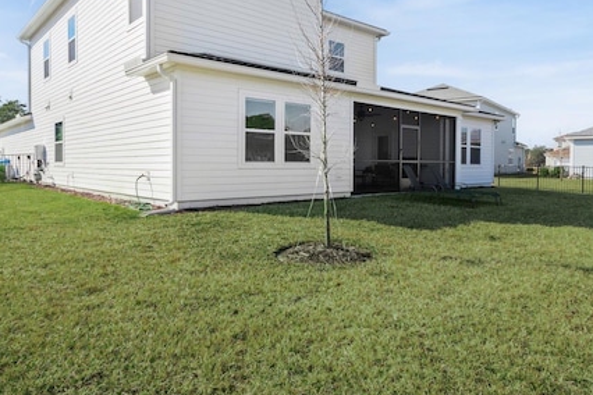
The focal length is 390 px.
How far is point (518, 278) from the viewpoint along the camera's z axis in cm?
419

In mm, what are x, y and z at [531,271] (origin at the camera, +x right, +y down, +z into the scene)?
(2687, 842, 4438)

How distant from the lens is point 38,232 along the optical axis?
20.8 feet

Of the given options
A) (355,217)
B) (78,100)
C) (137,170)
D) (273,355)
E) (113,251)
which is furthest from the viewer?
(78,100)

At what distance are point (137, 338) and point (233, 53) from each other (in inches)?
324

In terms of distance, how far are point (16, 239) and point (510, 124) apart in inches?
1433

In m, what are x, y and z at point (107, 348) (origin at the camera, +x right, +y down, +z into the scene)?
(-1.27, 1.01, 2.77)

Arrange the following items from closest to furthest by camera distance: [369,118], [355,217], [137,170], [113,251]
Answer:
[113,251]
[355,217]
[137,170]
[369,118]

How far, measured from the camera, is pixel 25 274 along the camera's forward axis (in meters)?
4.31

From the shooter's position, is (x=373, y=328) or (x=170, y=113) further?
(x=170, y=113)

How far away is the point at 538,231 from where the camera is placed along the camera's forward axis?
6.70 m

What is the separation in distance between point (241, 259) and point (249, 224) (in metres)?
1.94

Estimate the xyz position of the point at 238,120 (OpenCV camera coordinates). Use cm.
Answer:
(-127, -173, 858)

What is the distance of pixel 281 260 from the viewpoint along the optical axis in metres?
4.82

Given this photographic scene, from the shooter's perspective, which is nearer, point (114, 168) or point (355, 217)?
point (355, 217)

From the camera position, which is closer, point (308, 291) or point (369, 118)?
point (308, 291)

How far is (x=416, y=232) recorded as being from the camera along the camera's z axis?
6426mm

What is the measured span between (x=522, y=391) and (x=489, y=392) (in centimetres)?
20

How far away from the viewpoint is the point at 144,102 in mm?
8840

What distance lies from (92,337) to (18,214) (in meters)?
6.61

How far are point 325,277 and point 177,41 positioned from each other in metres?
7.10

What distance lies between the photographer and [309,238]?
5.87 metres

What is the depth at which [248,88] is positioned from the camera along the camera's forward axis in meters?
8.64
